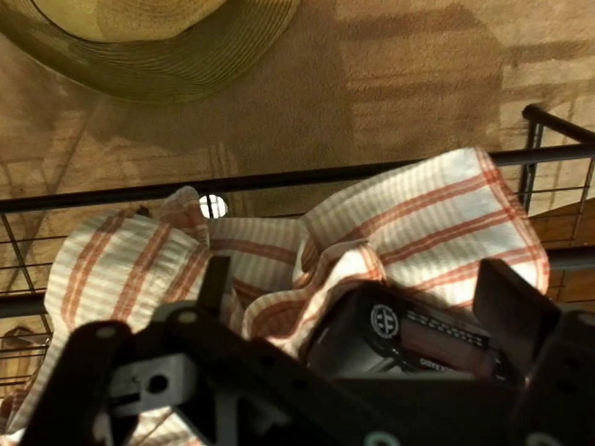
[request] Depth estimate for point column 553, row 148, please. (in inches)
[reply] It's 17.9 inches away.
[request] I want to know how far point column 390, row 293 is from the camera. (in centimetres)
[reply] 27.5 centimetres from the camera.
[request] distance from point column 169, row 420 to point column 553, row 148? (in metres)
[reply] 0.420 metres or so.
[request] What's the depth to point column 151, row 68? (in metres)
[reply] Somewhere near 0.501 metres.
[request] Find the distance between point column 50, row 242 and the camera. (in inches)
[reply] Point column 50, row 242 sits about 24.3 inches away.
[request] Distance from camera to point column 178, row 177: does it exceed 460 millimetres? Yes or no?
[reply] Yes
